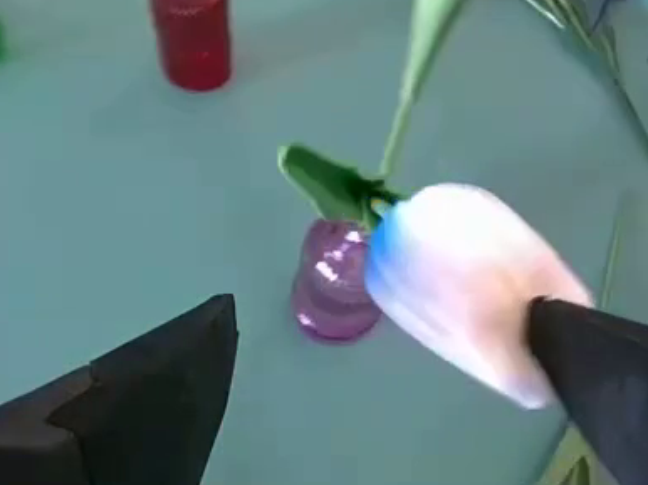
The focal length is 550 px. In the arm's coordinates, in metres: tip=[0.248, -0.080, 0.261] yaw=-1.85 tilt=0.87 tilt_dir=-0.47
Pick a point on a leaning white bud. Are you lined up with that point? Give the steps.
Leaning white bud: pixel (494, 336)
Going straight down, the gripper lands at: (285, 456)
Error right in the picture ≈ 0.021 m
Error up in the picture ≈ 0.000 m
Picture right, in the arm's axes = (cos(yaw), sin(yaw)) = (cos(-1.85), sin(-1.85)) = (-0.276, -0.961)
Picture up, in the arm's axes = (-sin(yaw), cos(yaw)) = (0.961, -0.276)
Move = error right × picture right + error up × picture up = 0.021 × (-0.276, -0.961) + 0.000 × (0.961, -0.276) = (-0.006, -0.020) m
Target = tip + move = (0.248, -0.080) + (-0.006, -0.020) = (0.242, -0.100) m
Length of the move = √((-0.006)² + (-0.020)²) = 0.021 m
Lined up (within 0.02 m)? 0.021 ≥ 0.02, so no
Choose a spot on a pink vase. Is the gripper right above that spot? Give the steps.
Pink vase: pixel (331, 281)
Going straight down, the gripper lands at: (285, 456)
Error right in the picture ≈ 0.012 m
Error up in the picture ≈ 0.084 m
Picture right, in the arm's axes = (cos(yaw), sin(yaw)) = (cos(-1.85), sin(-1.85)) = (-0.276, -0.961)
Picture up, in the arm's axes = (-sin(yaw), cos(yaw)) = (0.961, -0.276)
Move = error right × picture right + error up × picture up = 0.012 × (-0.276, -0.961) + 0.084 × (0.961, -0.276) = (0.077, -0.035) m
Target = tip + move = (0.248, -0.080) + (0.077, -0.035) = (0.325, -0.115) m
Length of the move = √(0.077² + (-0.035)²) = 0.085 m
Lined up (within 0.02 m)? 0.085 ≥ 0.02, so no
